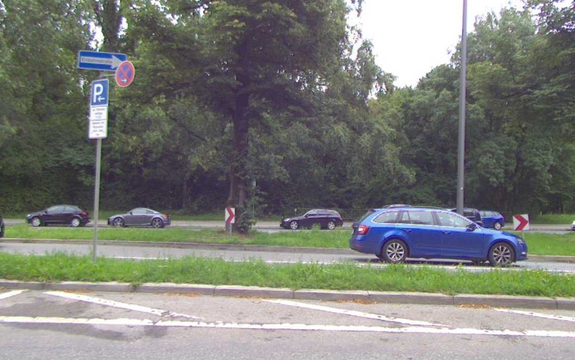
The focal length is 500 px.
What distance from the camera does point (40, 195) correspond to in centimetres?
4166

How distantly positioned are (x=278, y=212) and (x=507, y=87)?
938 inches

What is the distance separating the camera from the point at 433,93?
1931 inches

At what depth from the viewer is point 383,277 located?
25.0 feet

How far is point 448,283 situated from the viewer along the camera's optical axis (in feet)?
24.7

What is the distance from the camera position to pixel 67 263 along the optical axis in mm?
7829

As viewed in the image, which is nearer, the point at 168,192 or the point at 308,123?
the point at 308,123

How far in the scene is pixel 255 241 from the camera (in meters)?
16.2

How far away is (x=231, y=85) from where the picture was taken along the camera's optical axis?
1804 cm

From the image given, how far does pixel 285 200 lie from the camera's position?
44646mm

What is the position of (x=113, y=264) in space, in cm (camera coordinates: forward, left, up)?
(789, 278, -129)

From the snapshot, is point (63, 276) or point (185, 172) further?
point (185, 172)

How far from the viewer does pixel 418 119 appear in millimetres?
49333

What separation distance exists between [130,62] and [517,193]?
163 feet

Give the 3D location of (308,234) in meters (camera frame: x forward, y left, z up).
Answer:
(18.00, -0.73, -1.90)

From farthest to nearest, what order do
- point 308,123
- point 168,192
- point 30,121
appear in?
1. point 168,192
2. point 30,121
3. point 308,123

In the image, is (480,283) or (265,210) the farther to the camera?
(265,210)

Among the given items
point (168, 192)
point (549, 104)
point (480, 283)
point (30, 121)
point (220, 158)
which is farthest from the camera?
point (168, 192)

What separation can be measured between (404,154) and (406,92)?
295 inches

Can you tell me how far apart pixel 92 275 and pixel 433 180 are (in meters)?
44.6

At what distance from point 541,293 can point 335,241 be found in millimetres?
6314

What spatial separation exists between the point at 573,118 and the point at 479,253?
12.7 metres

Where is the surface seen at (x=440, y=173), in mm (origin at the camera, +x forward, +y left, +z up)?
(48915, -14738, 560)
